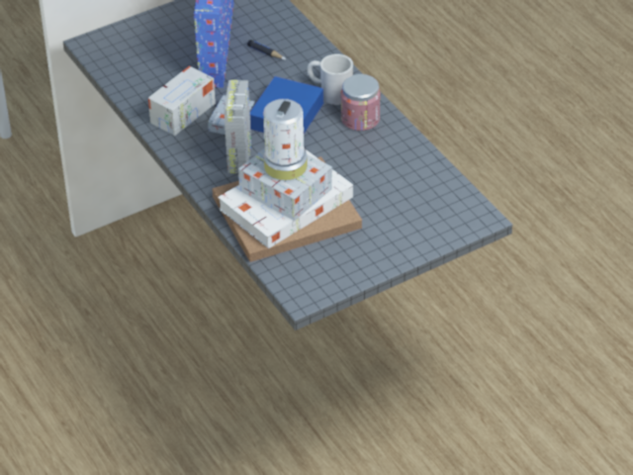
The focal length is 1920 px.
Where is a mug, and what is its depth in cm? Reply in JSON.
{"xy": [332, 76], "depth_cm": 402.8}
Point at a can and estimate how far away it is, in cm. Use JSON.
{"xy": [283, 133], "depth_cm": 365.2}
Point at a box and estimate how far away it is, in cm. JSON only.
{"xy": [213, 37], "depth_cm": 403.3}
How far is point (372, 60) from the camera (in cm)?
522.4
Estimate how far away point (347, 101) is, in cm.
397.0
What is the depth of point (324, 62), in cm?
406.6
